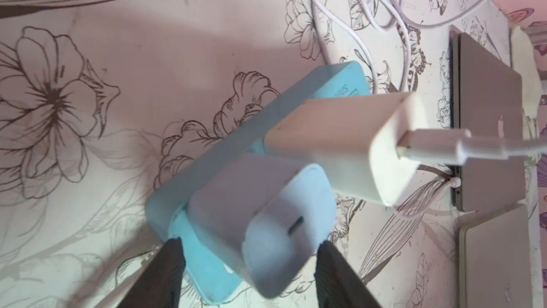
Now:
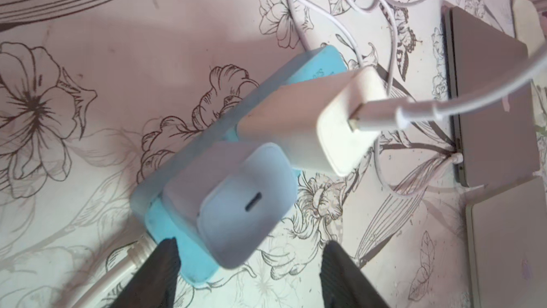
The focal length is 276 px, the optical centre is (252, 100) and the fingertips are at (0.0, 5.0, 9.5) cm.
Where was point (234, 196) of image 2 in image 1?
[277, 219]
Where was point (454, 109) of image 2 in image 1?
[521, 150]
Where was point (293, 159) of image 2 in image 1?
[335, 183]
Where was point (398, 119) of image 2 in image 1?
[458, 154]
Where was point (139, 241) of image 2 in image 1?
[152, 251]
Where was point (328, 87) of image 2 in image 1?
[372, 109]
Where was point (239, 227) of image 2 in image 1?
[281, 254]
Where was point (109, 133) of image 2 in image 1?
[129, 134]
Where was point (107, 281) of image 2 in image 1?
[118, 294]
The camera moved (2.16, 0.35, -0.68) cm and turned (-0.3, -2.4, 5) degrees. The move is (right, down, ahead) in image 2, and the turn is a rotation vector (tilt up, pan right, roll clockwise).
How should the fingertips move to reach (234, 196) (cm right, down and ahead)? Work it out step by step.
In image 1: (277, 219)
Lens distortion: small
With the camera's turn undone = (277, 219) rotated by (0.3, 2.4, -5) degrees = (299, 215)
Parallax in x = 299 - 234 = 65 px
Pixels from centre = 299 - 252 = 47 px
Depth = (focal length × move right - pixels from centre × move ahead) / parallax = (276 × 2.16 - 47 × (-0.68)) / 65 = (596.16 - (-31.96)) / 65 = 628.12 / 65 = 9.7 cm
Right of the camera ≈ -0.6 cm
Down from the camera ≈ 3.1 cm
From the fingertips = (right, down, depth) - fingertips = (-0.6, 3.1, 9.7) - (0.0, 5.0, 9.5) = (-0.6, -1.9, 0.2) cm
Is that point where the fingertips would close? maybe
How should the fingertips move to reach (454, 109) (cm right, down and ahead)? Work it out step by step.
In image 1: (521, 150)
Lens distortion: small
With the camera's turn undone = (521, 150) rotated by (0.3, 2.4, -5) degrees = (548, 126)
Parallax in x = 548 - 454 = 94 px
Pixels from centre = 548 - 252 = 296 px
Depth = (focal length × move right - pixels from centre × move ahead) / parallax = (276 × 2.16 - 296 × (-0.68)) / 94 = (596.16 - (-201.28)) / 94 = 797.44 / 94 = 8.5 cm
Right of the camera = (x - centre x) × depth / focal length = (454 - 252) × 8.5 / 276 = 6.2 cm
Down from the camera = (y - centre y) × depth / focal length = (109 - 100) × 8.5 / 276 = 0.3 cm
From the fingertips = (right, down, depth) - fingertips = (6.2, 0.3, 8.5) - (0.0, 5.0, 9.5) = (6.2, -4.7, -1.0) cm
Is that point where the fingertips would close? no
